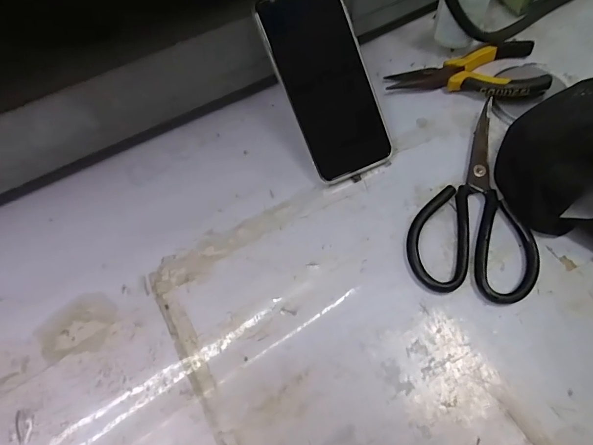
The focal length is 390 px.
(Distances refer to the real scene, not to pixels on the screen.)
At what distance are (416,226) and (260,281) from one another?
0.459 feet

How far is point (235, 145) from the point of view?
1.271 feet

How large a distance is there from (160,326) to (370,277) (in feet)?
0.569

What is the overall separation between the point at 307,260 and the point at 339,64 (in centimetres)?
17.2

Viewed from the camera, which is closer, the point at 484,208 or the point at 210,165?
the point at 484,208

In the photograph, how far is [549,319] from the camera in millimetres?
288

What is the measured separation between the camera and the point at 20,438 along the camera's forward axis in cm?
29.5

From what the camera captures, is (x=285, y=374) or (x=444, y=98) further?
(x=444, y=98)

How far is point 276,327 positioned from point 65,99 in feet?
0.791

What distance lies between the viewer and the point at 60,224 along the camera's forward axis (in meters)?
0.367

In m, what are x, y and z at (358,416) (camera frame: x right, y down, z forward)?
(0.045, 0.140, 0.276)

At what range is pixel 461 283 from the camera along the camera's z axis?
30.2 centimetres

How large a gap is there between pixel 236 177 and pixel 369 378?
0.212 m

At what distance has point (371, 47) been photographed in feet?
1.369

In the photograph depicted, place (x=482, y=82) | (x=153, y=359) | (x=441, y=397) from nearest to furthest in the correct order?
(x=441, y=397) < (x=153, y=359) < (x=482, y=82)

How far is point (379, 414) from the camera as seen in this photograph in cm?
27.5

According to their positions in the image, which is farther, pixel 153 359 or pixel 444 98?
pixel 444 98

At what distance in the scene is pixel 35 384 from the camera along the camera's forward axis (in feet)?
1.017

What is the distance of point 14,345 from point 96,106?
19.9 centimetres

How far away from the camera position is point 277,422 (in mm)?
280

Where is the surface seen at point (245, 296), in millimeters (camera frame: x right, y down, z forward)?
(-41, 61, 323)

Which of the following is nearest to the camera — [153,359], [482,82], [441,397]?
[441,397]

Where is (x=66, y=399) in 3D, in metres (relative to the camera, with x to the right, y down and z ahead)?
(-0.168, 0.131, 0.303)
